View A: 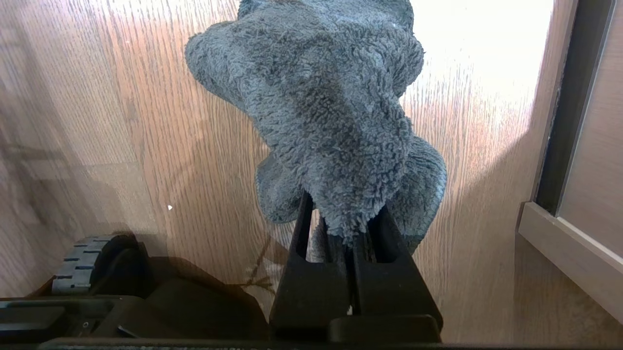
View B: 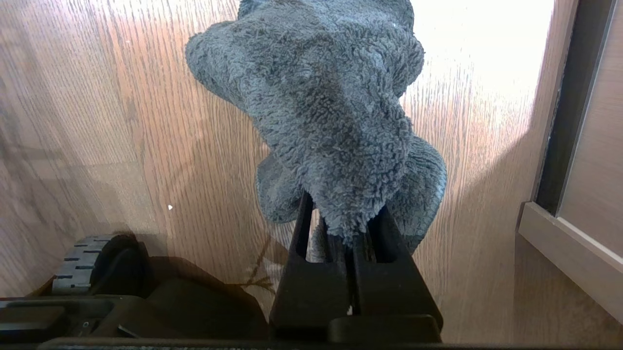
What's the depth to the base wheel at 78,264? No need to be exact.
0.42 m.
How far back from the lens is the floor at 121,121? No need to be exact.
0.45 m.
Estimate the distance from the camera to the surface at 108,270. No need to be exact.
0.44 m.
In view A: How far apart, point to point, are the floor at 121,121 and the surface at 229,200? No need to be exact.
0.19 m.
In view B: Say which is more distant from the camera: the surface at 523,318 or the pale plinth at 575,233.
The surface at 523,318.
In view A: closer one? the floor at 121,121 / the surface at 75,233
The floor at 121,121.
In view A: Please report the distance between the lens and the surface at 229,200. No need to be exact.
0.49 m.
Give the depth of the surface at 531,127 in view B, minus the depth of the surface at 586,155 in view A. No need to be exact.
0.06 m.
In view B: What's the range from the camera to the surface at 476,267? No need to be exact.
0.52 m.
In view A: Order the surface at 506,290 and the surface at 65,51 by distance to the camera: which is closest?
The surface at 65,51.
